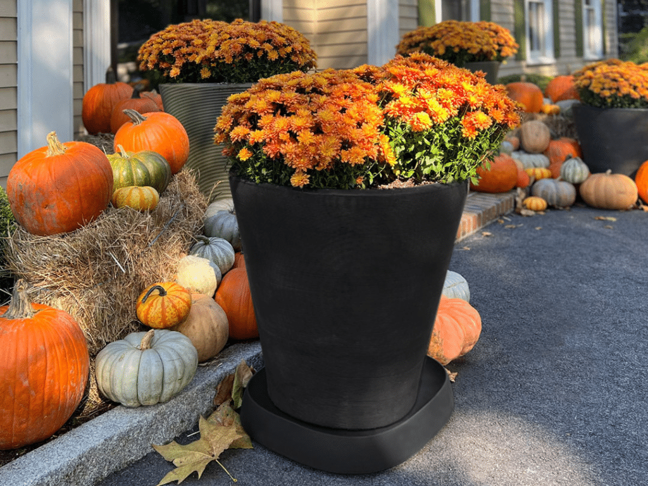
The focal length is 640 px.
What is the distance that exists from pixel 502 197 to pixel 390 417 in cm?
388

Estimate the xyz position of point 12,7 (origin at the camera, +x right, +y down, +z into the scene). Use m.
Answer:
(-1.57, -1.19, 3.24)

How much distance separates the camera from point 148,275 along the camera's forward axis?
8.77ft

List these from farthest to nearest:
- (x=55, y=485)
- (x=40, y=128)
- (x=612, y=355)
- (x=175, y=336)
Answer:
(x=40, y=128) → (x=612, y=355) → (x=175, y=336) → (x=55, y=485)

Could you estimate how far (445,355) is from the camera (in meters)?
2.67

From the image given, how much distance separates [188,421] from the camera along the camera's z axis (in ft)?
7.52

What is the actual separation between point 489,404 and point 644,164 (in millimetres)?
4173

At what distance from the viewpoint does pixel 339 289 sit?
1867 mm

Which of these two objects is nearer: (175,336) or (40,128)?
(175,336)

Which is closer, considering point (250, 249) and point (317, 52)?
point (250, 249)

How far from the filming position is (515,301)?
11.7ft

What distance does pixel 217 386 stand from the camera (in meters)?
2.40

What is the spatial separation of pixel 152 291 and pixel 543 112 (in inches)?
254

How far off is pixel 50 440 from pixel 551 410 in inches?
70.0

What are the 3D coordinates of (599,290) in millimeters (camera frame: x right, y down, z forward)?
(1611, 279, 3738)

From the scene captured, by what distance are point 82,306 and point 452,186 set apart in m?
1.48

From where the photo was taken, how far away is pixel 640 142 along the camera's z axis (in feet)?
19.0

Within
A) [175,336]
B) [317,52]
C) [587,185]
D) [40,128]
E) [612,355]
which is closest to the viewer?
[175,336]

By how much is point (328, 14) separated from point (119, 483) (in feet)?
18.5

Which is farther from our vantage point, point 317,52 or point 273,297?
point 317,52

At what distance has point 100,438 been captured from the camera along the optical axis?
1974 mm

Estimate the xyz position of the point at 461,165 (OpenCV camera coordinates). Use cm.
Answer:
(43, -25, 203)

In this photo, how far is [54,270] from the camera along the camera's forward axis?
2473mm
